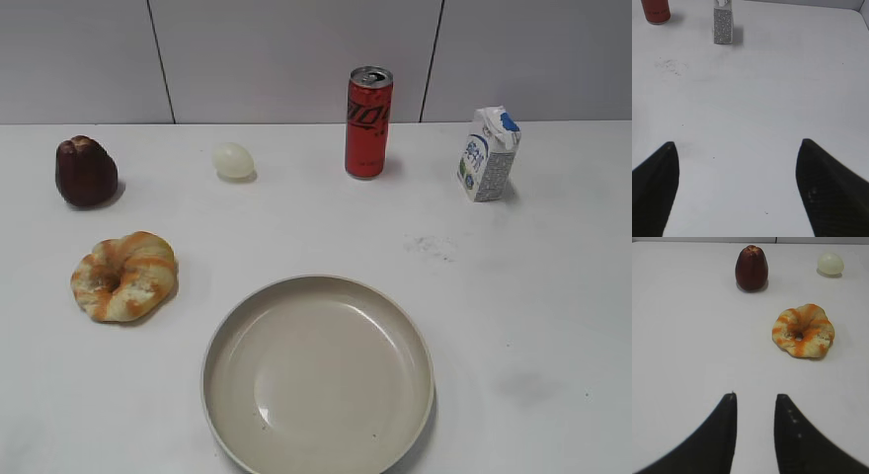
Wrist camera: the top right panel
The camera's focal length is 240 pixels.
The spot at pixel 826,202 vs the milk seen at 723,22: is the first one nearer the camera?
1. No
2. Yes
2
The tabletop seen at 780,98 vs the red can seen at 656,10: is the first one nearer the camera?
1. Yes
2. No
1
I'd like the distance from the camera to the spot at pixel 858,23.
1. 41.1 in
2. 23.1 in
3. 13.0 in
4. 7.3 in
2
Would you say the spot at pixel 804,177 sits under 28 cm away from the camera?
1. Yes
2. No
1
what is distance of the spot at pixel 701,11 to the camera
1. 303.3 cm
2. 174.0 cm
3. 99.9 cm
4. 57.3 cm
4
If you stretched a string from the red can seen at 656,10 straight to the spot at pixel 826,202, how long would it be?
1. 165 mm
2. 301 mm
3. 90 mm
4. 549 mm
4
